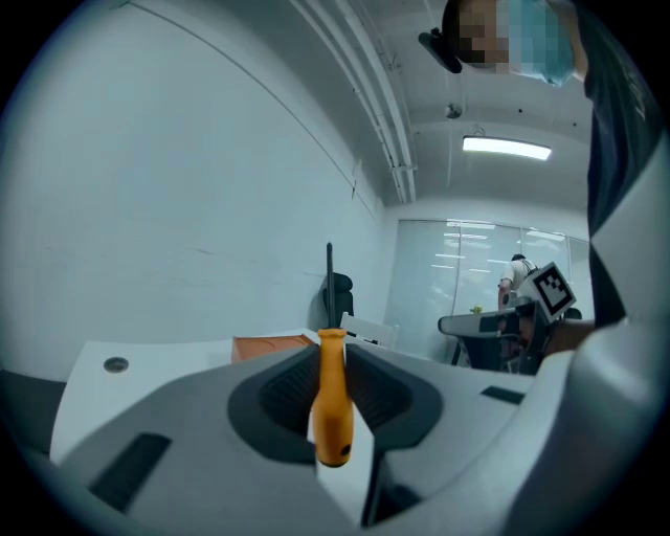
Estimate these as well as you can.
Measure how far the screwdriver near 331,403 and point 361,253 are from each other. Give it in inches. About 78.4 inches.
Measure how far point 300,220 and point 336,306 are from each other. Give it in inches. About 30.8 inches.
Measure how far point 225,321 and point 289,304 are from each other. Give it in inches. About 17.6 inches.
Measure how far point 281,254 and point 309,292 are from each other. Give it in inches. About 16.2 inches.
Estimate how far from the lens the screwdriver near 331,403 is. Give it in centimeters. About 8.7 centimeters.
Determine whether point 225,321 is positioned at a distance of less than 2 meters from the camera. Yes.
